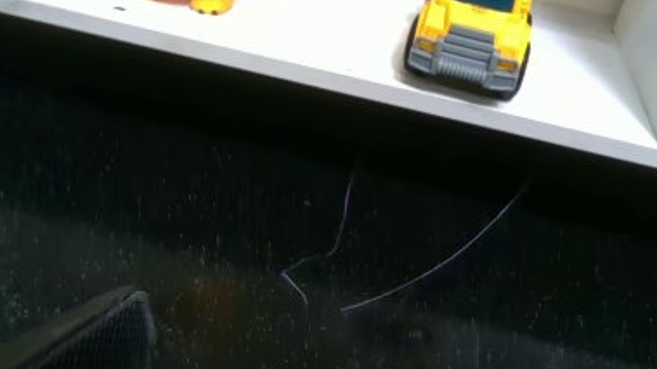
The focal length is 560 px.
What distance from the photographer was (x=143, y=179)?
1.182 ft

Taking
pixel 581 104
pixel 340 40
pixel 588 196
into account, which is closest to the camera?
pixel 581 104

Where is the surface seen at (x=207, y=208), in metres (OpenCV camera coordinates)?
(-0.071, 0.014, 0.344)

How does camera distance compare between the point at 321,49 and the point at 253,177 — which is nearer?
the point at 321,49

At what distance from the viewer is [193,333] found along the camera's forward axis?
0.276 meters

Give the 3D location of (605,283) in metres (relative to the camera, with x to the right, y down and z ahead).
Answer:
(0.167, 0.059, 0.324)

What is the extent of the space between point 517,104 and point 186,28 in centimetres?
18.7

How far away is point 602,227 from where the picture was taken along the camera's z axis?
0.365m

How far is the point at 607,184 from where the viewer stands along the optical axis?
0.405 m

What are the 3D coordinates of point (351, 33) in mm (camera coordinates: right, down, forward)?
(14, -92, 337)

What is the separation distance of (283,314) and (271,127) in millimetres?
170

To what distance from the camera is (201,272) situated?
30.6 centimetres

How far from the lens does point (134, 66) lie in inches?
18.23

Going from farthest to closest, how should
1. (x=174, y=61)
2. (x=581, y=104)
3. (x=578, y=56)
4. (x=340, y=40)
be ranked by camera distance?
1. (x=174, y=61)
2. (x=578, y=56)
3. (x=340, y=40)
4. (x=581, y=104)

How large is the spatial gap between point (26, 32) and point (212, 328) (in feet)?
1.137

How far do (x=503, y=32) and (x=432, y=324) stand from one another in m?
0.152

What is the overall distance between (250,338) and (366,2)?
0.762 ft

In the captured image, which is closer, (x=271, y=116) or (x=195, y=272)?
(x=195, y=272)

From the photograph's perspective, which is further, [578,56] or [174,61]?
[174,61]

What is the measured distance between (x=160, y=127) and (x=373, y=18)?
0.546 feet

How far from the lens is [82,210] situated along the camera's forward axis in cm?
33.3

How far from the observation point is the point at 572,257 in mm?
339

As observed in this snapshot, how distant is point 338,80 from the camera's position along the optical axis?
0.300m
